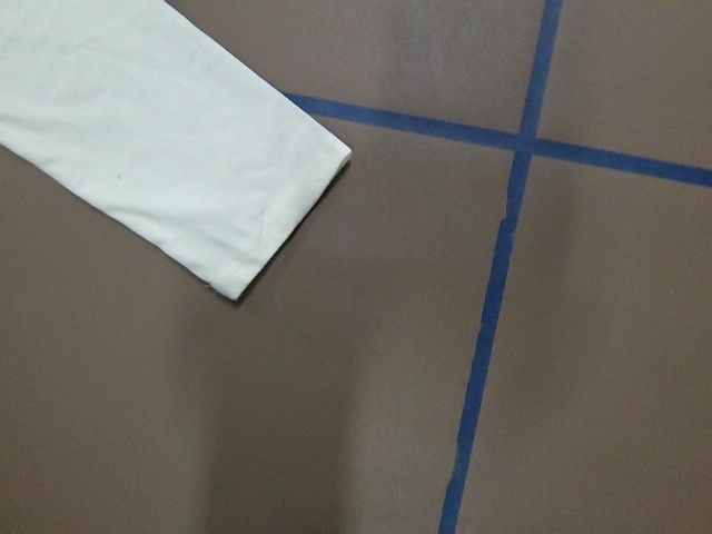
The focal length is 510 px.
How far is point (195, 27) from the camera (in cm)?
31.9
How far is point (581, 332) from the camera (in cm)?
30.8
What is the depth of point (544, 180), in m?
0.308
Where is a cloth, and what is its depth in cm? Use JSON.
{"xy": [125, 102], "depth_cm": 32.1}
